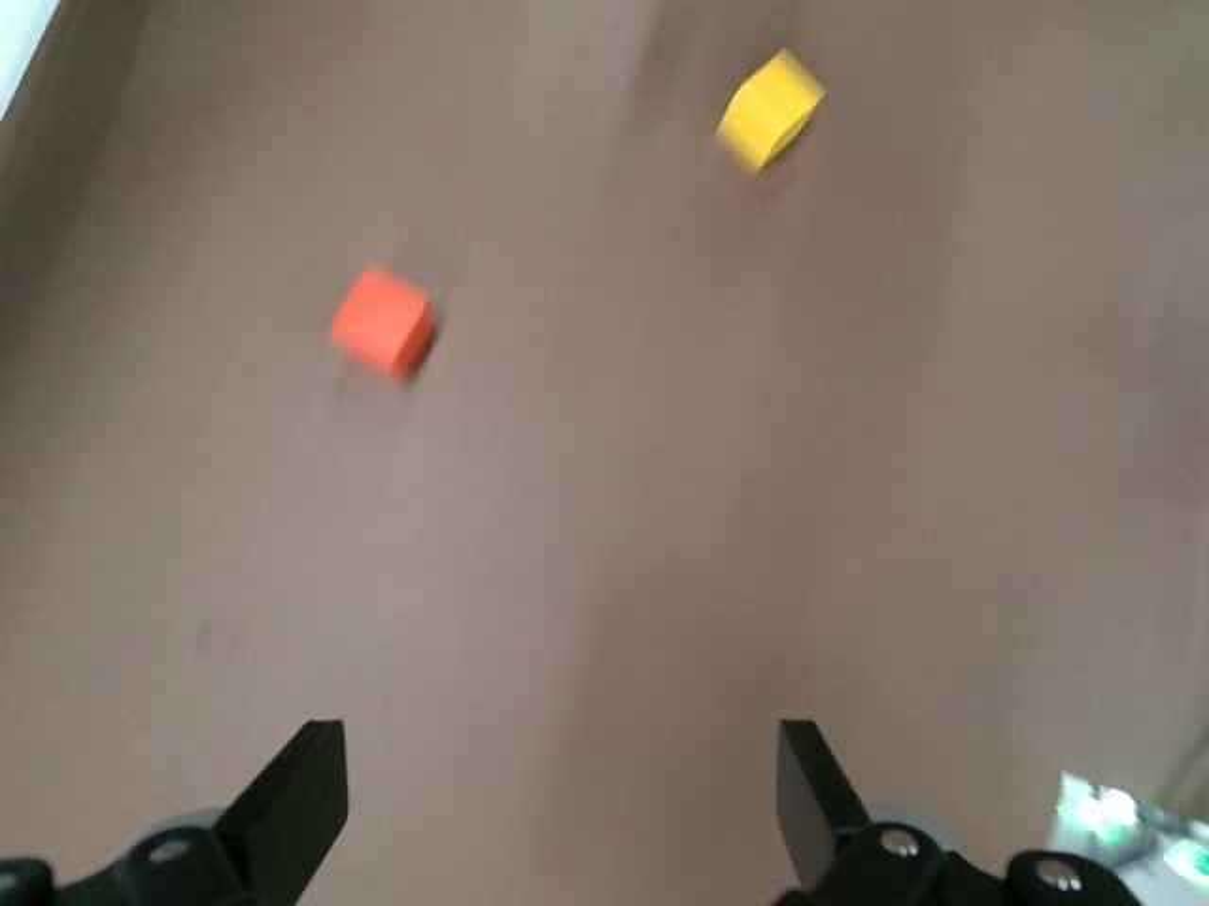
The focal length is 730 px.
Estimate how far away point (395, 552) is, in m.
0.527
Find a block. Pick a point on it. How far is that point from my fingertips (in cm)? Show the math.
Where the fingertips would meet: at (564, 737), depth ≈ 16.4 cm
Block: at (769, 108), depth ≈ 57.0 cm
Ahead = object depth - fingertip depth = 57.0 - 16.4 = 40.6 cm
Right of the fingertips ≈ 13.5 cm
Down from the fingertips ≈ -33.9 cm
Distance = √(ahead² + right² + down²) = √(40.6² + 13.5² + (-33.9)²) = 54.6 cm
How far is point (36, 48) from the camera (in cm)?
54.9
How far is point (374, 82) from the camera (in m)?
0.583
